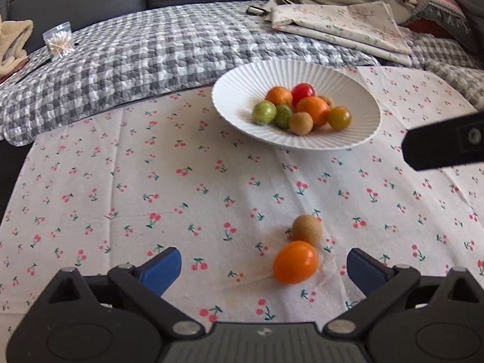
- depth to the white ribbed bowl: 35 centimetres.
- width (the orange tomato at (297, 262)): 4 centimetres.
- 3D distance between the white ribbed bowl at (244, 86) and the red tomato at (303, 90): 8 centimetres.
